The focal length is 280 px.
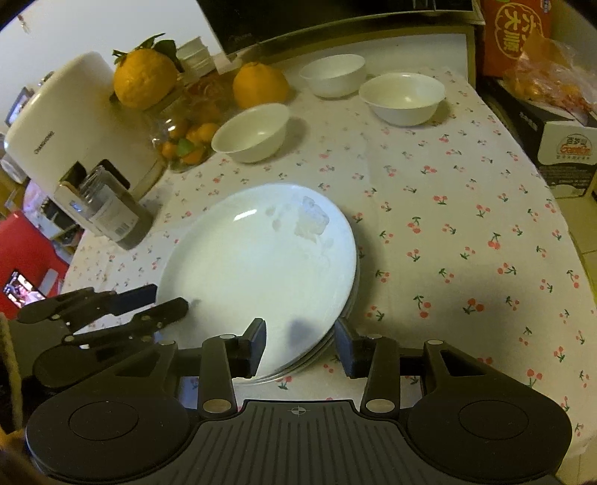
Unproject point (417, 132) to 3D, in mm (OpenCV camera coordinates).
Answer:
(146, -155, 300)

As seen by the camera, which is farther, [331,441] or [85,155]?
[85,155]

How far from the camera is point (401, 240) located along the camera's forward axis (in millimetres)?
232

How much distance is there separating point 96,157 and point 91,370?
372 millimetres

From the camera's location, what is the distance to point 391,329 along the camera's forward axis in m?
0.195

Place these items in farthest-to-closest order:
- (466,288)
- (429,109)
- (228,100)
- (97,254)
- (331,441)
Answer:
(228,100), (97,254), (429,109), (466,288), (331,441)

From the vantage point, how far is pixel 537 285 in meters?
0.165

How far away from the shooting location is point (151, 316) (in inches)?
7.23

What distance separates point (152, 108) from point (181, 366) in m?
0.397

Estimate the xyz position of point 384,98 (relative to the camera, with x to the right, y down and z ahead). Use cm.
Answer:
(12.0, -22.4, 33.4)

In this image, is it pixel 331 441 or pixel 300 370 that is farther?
pixel 300 370

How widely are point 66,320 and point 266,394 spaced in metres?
0.170

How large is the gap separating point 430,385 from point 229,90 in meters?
0.559

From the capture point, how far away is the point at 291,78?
456 mm

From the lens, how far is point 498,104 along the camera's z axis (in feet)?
1.597

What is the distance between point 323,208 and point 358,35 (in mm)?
410

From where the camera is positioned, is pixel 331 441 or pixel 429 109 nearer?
pixel 331 441

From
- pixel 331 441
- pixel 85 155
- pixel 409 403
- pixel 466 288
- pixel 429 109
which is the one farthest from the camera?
pixel 85 155

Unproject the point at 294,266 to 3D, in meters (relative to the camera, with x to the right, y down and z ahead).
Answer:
(-0.004, 0.007, 0.204)

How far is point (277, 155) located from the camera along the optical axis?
1.171ft

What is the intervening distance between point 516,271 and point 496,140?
17.6 cm

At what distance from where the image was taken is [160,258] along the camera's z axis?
324 mm

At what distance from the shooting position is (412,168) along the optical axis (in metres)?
0.271
